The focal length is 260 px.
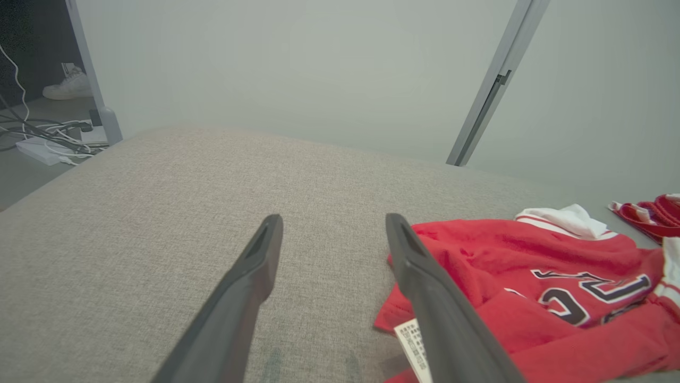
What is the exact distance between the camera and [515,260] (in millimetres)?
230

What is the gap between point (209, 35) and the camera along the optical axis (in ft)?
1.898

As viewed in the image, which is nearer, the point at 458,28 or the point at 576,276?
the point at 576,276

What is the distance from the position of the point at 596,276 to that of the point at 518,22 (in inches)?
22.20

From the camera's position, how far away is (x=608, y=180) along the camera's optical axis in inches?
29.77

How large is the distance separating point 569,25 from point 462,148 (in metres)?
0.352

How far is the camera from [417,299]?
7.4 centimetres

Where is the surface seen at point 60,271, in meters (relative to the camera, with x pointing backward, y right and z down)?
(-0.179, -0.200, 0.060)

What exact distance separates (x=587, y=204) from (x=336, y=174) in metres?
0.399

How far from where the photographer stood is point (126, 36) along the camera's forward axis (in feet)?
1.904

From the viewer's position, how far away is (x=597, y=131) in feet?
2.220

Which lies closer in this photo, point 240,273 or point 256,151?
point 240,273

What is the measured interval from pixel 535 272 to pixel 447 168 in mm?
216

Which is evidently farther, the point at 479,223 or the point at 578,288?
the point at 479,223

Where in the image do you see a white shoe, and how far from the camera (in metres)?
[69,88], 1.268 metres

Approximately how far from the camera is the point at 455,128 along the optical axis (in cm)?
68.5

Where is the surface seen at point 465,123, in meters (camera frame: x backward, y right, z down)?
(-0.679, 0.328, -0.165)

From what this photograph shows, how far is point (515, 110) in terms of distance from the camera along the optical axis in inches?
26.00
